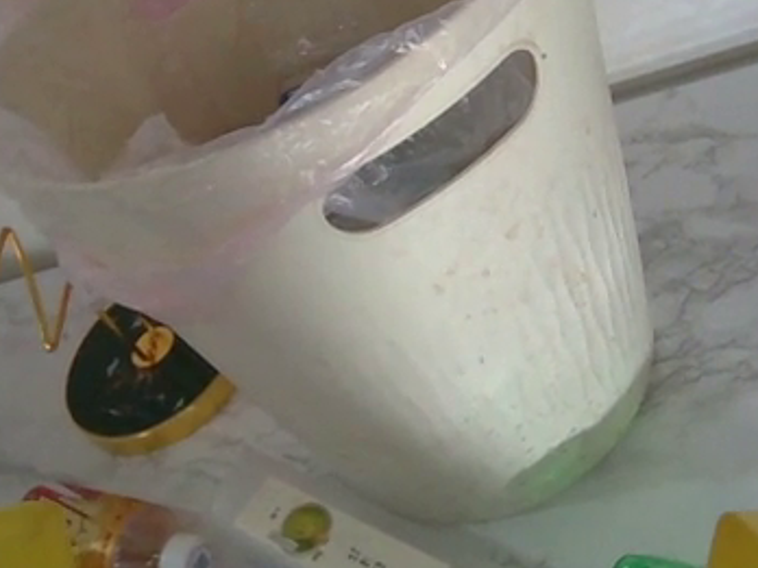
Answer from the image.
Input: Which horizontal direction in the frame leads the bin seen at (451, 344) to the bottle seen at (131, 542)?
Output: Left.
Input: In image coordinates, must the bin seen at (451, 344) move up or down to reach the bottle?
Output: Down.
